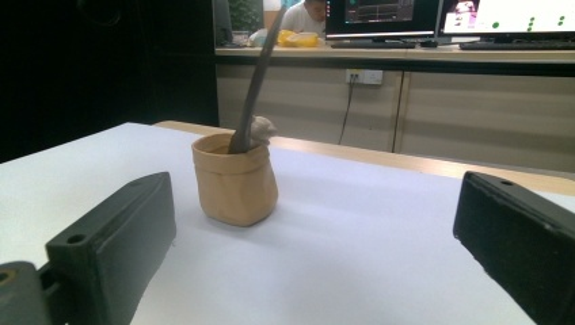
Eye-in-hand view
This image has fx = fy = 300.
| the cup @ (236, 179) physical width | 7.6 centimeters |
| the cup @ (236, 179) distance from viewpoint | 27.5 centimeters |
